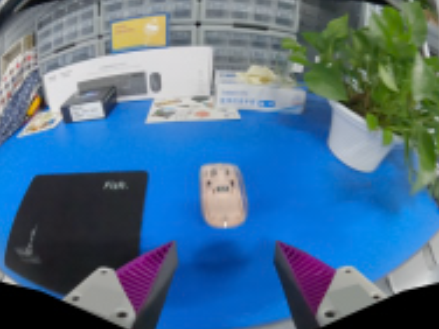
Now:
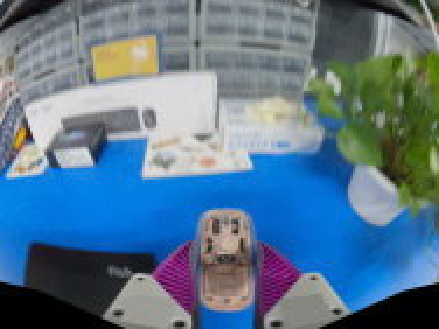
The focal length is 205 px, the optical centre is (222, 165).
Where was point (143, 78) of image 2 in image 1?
[152, 48]
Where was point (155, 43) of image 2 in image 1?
[164, 21]
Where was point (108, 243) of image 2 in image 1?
[109, 166]
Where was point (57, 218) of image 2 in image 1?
[65, 154]
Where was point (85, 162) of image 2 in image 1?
[96, 114]
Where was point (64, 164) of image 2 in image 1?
[76, 118]
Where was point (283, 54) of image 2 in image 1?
[271, 34]
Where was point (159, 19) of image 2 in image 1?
[168, 4]
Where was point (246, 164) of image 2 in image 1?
[235, 116]
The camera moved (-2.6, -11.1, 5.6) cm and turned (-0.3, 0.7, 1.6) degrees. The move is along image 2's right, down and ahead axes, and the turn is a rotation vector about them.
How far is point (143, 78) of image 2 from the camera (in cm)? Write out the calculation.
In image 1: (152, 48)
Lens distortion: too large to triangulate
Estimated depth ≈ 36.8 cm
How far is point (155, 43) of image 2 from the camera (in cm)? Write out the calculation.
In image 1: (164, 21)
Lens distortion: too large to triangulate
Estimated depth ≈ 32.4 cm
